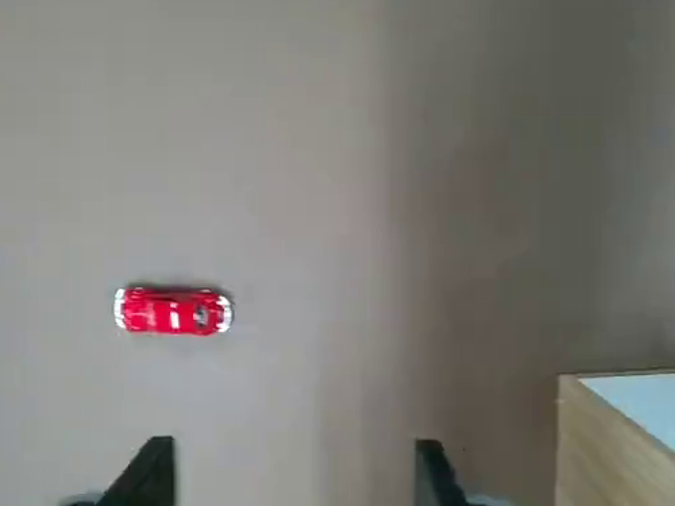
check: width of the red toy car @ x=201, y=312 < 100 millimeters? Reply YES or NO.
YES
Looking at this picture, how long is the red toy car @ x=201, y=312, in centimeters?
12.3 centimeters
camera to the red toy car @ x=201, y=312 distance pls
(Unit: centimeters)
53.5 centimeters
